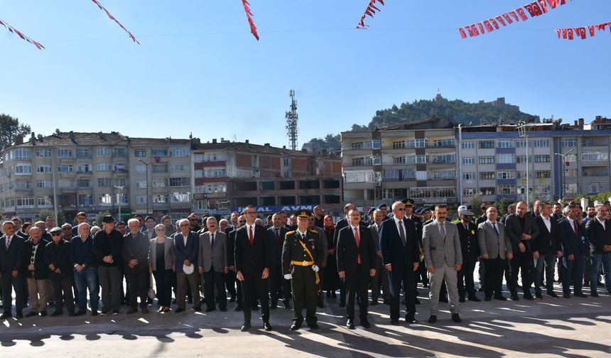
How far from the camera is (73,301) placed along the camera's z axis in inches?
434

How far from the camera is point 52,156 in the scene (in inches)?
2496

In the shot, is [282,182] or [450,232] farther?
[282,182]

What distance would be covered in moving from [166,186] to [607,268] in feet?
206

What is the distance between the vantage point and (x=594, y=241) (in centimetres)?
1116

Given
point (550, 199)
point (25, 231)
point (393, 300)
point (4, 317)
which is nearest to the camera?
point (393, 300)

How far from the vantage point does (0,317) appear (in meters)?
10.6

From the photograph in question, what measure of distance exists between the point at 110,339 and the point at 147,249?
8.95 ft

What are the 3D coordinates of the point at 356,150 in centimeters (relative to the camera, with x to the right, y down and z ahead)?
(592, -327, 6488)

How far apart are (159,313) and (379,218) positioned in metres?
4.62

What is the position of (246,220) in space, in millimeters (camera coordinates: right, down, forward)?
(-951, 674, 9031)

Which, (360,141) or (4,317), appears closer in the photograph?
(4,317)

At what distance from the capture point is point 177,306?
11320 mm

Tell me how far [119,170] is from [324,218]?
202 feet

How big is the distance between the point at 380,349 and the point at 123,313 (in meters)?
5.59

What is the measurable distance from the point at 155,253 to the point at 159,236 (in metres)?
0.33

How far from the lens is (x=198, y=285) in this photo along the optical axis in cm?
1088

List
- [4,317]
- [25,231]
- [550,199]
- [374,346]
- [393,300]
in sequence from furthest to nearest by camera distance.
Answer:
[550,199]
[25,231]
[4,317]
[393,300]
[374,346]

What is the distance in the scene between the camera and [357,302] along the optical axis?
36.1 feet

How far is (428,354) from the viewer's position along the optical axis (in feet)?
22.8

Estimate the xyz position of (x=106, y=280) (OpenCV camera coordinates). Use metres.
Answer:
(-3.81, 1.95, 10.66)

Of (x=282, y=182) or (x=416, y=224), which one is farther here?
(x=282, y=182)

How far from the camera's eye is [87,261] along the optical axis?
34.8ft
